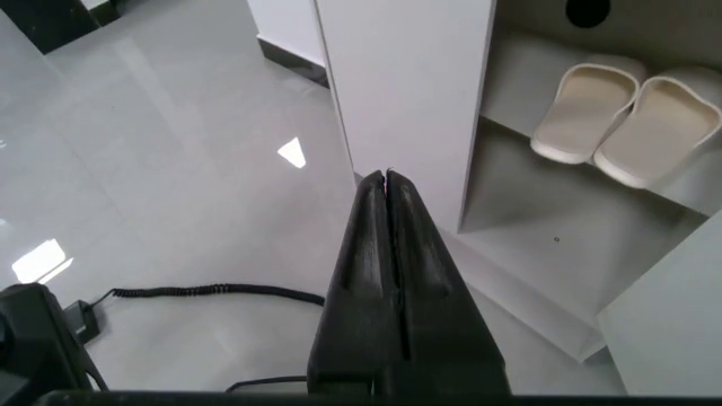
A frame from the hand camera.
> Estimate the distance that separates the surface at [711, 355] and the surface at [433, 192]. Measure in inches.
Looks like 16.6 inches.
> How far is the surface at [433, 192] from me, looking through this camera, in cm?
Depth: 68.1 centimetres.
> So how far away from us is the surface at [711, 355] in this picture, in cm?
Looks like 35.0 centimetres.
